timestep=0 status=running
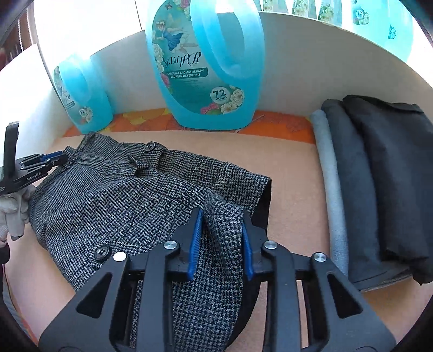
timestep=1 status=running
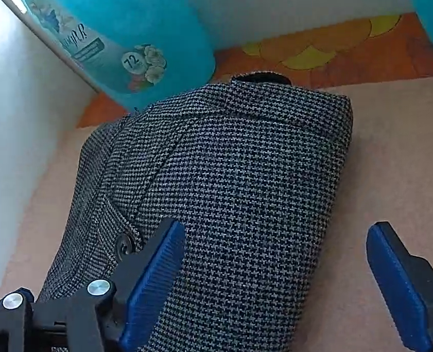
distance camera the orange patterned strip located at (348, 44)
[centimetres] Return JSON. {"answer_cm": 21.9}
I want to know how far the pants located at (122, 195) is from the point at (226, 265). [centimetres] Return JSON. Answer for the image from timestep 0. {"answer_cm": 12.9}
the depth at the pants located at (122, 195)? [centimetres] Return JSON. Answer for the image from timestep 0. {"answer_cm": 15.6}
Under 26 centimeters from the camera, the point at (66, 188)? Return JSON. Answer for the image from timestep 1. {"answer": false}
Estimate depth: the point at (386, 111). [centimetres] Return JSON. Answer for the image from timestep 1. {"answer_cm": 16.8}
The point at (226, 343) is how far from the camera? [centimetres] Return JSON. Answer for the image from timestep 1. {"answer_cm": 11.8}
